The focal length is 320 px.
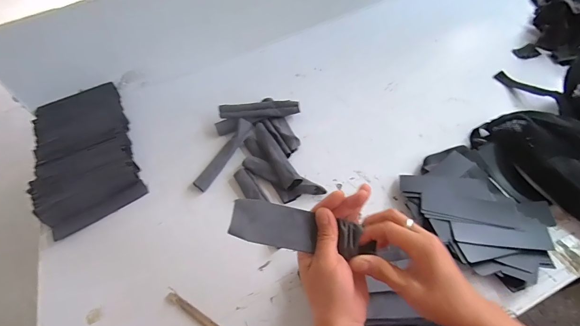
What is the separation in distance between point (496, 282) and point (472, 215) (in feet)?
0.374

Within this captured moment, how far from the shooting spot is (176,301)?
1.771 feet

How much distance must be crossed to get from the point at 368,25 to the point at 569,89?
1.555 feet

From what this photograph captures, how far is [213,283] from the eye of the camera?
55.5 cm

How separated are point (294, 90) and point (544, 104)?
0.555m

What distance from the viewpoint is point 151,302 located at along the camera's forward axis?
1.785ft

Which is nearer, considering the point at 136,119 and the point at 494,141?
the point at 494,141

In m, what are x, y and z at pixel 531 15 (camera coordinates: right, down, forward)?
(0.671, -0.409, 0.887)

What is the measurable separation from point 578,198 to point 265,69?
74.4cm

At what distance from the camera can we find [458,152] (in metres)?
0.647

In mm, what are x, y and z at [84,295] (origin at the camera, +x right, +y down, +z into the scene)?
(-359, 231, 564)

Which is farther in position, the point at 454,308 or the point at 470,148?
the point at 470,148

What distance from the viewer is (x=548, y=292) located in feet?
1.626

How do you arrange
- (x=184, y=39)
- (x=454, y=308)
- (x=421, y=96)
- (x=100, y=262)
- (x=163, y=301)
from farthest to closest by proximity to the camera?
(x=184, y=39) → (x=421, y=96) → (x=100, y=262) → (x=163, y=301) → (x=454, y=308)

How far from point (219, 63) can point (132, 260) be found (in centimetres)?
59.3

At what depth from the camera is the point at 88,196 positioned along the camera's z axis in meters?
0.659

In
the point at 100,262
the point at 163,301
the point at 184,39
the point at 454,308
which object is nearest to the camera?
the point at 454,308

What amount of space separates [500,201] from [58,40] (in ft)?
3.351

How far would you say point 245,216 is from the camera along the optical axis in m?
0.328

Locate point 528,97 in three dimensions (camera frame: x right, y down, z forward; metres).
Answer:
(0.536, -0.148, 0.719)

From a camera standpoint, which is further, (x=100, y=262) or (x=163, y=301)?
(x=100, y=262)

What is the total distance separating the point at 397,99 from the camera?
2.505ft

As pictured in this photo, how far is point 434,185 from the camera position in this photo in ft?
2.017
